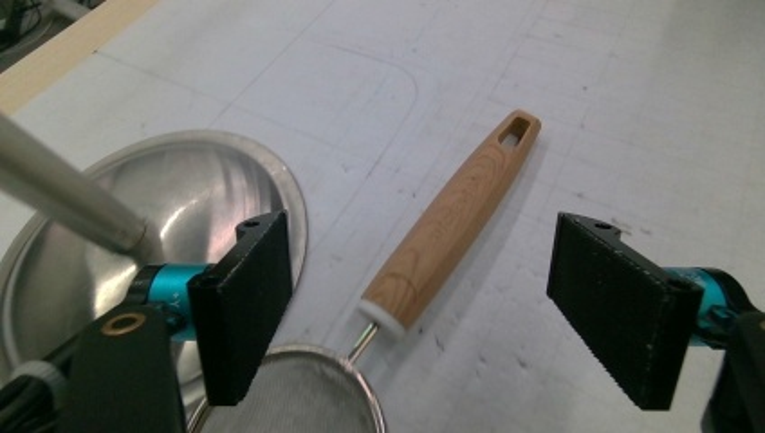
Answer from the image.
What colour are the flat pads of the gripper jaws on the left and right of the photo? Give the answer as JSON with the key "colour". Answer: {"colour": "black"}
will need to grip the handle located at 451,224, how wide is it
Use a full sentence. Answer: Edge to edge, the handle located at 451,224 spans 2.3 cm.
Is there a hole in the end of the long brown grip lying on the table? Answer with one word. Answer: Yes
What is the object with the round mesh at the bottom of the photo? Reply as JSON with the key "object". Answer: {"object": "strainer"}
